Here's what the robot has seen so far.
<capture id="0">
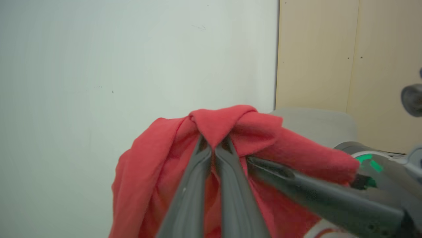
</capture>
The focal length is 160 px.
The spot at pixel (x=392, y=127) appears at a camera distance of 1.0 metres.
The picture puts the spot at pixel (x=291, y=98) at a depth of 1.2 metres.
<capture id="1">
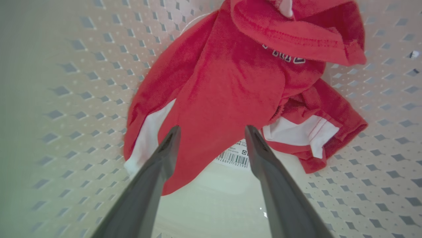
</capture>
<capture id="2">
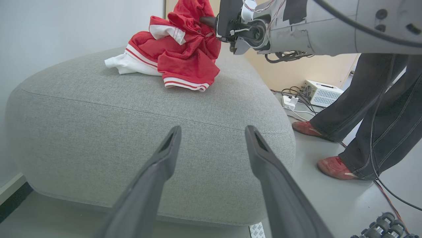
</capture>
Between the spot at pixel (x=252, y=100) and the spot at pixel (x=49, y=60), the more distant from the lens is the spot at pixel (x=49, y=60).
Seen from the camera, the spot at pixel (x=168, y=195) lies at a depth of 0.3 metres.
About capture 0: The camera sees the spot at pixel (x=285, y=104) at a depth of 1.3 metres.
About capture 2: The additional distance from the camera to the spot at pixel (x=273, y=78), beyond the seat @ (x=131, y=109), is 1.1 metres.
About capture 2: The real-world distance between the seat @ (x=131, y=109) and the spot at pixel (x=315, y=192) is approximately 0.7 metres.
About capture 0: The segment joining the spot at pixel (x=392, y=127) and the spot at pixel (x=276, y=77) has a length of 0.8 metres.
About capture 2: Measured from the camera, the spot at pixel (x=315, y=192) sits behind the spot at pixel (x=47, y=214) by 0.2 metres.
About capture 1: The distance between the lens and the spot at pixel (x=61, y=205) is 0.1 metres.
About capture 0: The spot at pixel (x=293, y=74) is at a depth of 1.2 metres.
